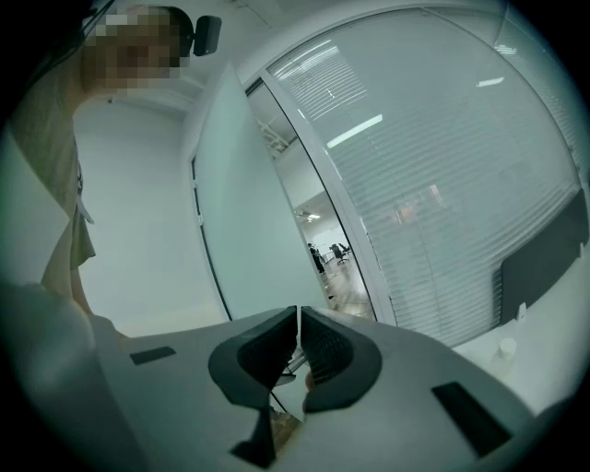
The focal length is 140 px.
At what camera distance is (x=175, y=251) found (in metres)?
0.667

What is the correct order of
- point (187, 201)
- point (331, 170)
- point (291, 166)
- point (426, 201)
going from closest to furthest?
point (426, 201) → point (331, 170) → point (187, 201) → point (291, 166)

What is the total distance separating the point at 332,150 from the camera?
38.5cm

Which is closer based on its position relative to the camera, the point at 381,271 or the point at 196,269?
the point at 381,271

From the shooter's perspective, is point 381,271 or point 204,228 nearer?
point 381,271

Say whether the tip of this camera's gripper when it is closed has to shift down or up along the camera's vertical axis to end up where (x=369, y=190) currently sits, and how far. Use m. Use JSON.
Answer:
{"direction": "up", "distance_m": 0.183}

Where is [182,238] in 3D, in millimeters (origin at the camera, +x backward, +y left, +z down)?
(-718, 716, 6)

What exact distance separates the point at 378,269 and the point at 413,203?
20.0cm

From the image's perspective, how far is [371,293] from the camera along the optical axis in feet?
1.171

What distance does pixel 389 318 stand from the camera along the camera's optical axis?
32.9 centimetres

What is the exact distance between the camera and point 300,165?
2376mm

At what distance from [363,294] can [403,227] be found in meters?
2.783

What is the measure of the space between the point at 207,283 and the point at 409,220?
1.013 m

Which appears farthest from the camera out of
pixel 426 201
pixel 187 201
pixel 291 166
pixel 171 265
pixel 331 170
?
pixel 291 166

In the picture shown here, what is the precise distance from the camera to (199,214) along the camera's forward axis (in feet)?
2.768

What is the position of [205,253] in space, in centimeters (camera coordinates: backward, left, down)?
(-80.4, 60.1, 10.2)

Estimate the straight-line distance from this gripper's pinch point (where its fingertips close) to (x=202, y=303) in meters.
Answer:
0.870

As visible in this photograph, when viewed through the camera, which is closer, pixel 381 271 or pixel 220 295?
pixel 381 271

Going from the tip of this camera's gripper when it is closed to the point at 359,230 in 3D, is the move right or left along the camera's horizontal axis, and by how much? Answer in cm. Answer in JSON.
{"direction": "right", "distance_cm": 17.4}

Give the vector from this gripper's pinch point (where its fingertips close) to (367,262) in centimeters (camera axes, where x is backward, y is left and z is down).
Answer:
(-25.2, -19.8, 1.6)

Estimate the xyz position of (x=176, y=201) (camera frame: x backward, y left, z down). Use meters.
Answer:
(-0.747, 0.814, -0.241)

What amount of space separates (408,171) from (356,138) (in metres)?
0.179

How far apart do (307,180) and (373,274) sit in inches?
90.34

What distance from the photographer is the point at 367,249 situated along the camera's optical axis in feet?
1.168

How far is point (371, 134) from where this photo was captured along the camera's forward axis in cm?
32.8

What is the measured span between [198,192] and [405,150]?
1150 millimetres

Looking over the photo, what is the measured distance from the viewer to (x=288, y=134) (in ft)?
7.254
